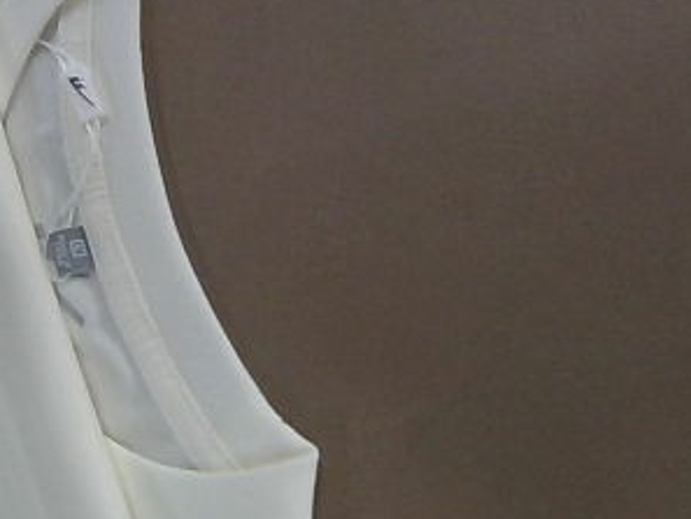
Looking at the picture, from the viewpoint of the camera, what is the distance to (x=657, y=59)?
0.966ft

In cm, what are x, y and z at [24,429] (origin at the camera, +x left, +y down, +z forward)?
(9.9, 5.2, 33.3)

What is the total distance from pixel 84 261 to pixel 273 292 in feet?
0.201

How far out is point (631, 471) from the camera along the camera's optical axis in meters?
0.292

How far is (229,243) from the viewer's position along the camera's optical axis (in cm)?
32.1

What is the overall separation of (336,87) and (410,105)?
23 millimetres

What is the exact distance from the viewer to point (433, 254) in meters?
0.307

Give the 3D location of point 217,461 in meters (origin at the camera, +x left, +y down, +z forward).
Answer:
(0.038, 0.059, 0.319)

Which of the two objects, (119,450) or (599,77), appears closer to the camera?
(599,77)

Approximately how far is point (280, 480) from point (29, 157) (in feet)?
0.417

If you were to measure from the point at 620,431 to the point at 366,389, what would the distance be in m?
0.069

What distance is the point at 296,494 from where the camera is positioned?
0.313 m

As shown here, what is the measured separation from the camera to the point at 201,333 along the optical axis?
0.322 m

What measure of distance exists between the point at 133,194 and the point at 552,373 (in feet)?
0.439

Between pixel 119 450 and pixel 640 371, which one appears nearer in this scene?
pixel 640 371

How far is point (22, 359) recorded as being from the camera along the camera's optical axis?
0.334 m

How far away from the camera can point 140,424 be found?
32.6 cm

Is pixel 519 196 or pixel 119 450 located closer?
pixel 519 196

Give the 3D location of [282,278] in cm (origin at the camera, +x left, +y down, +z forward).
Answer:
(1.9, 0.5, 31.7)

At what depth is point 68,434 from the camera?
0.330 meters
